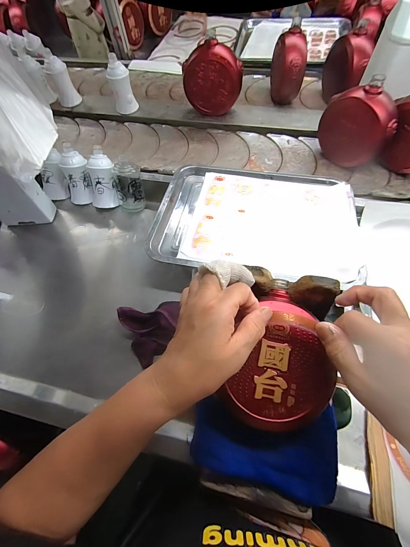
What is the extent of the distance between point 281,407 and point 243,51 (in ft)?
3.345

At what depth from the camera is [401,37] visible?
433 millimetres

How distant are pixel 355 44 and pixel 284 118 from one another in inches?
7.90

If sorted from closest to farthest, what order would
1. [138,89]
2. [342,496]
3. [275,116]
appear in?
1. [342,496]
2. [275,116]
3. [138,89]

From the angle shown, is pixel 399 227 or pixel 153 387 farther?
pixel 399 227

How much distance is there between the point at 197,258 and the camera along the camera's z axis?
16.28 inches

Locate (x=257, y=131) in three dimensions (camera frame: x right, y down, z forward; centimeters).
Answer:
(13.1, -35.7, 62.4)

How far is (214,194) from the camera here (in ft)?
1.623

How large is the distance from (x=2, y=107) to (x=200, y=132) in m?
0.427

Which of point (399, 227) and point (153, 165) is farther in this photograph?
point (153, 165)

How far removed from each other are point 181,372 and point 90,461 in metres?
0.111

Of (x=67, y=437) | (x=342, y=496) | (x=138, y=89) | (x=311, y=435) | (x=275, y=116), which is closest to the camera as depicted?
(x=67, y=437)

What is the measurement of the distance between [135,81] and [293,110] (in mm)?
498

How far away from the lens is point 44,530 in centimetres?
21.2

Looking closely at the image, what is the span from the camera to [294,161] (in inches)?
22.54

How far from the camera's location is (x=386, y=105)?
17.47 inches

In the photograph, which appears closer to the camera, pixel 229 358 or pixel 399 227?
pixel 229 358

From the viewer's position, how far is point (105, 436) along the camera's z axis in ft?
0.700

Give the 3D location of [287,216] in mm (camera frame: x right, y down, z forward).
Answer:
(154, -107, 461)

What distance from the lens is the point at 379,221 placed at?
473 millimetres

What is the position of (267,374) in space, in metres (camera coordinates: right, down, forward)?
(0.065, 0.105, 0.256)

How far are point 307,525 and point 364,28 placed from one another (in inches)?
36.41

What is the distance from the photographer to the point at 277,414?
251 millimetres
